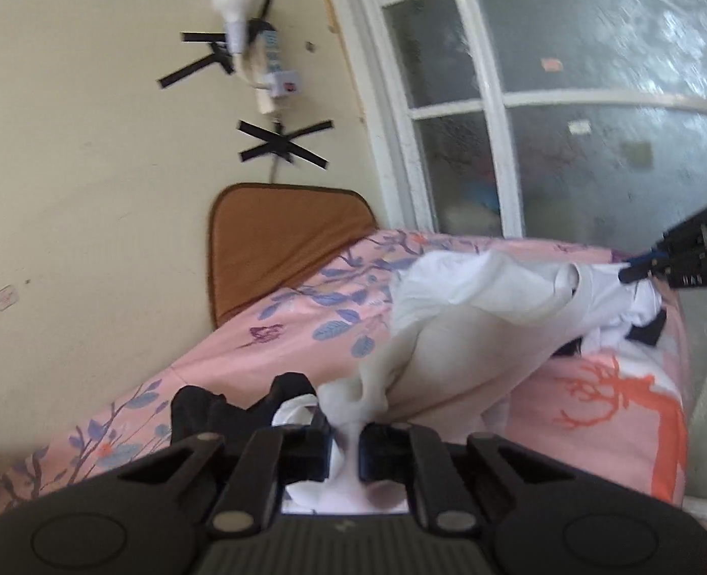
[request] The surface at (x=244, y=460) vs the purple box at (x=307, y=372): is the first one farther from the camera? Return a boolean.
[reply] No purple box visible.
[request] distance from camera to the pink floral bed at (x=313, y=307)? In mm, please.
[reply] 507 mm.
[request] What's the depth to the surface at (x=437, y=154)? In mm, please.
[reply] 803 mm.
